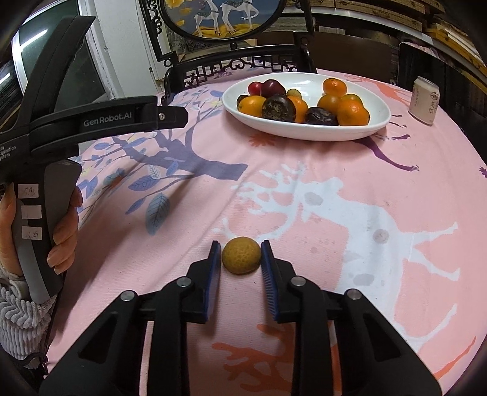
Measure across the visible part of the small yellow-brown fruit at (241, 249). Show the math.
True size ≈ 2.5 cm
Edge pixels: (241, 236), (241, 275)
Size in pixels = 275 - 236 = 39 px
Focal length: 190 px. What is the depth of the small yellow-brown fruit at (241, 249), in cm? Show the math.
Depth = focal length * true size / size in pixels = 190 * 2.5 / 39 = 12.2 cm
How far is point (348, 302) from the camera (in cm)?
6.0
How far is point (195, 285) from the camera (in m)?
0.078
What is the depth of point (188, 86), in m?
0.437
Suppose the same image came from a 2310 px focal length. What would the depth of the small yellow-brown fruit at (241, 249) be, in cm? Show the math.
Depth = focal length * true size / size in pixels = 2310 * 2.5 / 39 = 148.1 cm
